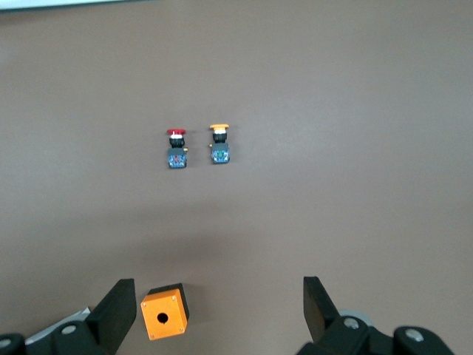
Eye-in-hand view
### teleop here, will the orange box fit between the pads at 5 centimeters open? Reply YES or NO.
NO

### Depth of the orange box from the viewer?
Maybe 56 centimeters.

